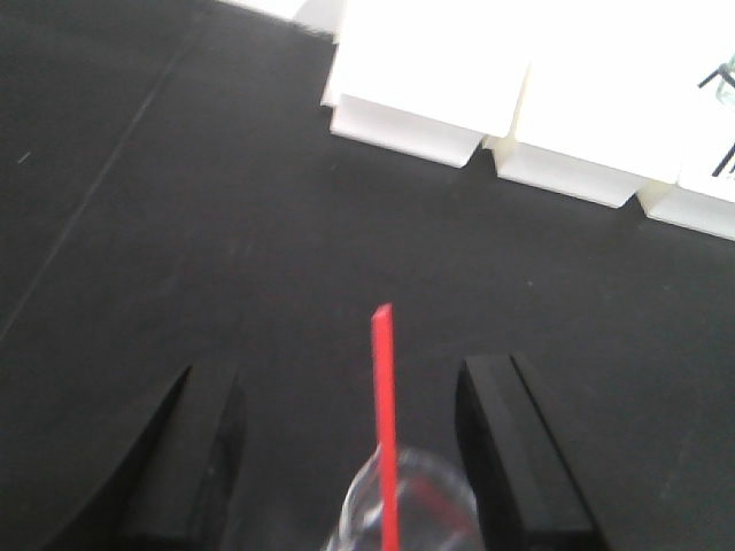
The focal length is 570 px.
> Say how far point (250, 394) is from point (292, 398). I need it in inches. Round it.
Around 1 inch
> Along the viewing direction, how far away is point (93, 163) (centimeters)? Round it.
Around 40 centimeters
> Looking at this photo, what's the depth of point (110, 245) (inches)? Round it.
Around 14 inches
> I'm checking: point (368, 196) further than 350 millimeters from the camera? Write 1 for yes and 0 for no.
1
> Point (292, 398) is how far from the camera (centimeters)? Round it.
Around 31 centimeters
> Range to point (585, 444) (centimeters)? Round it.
Around 9 centimeters
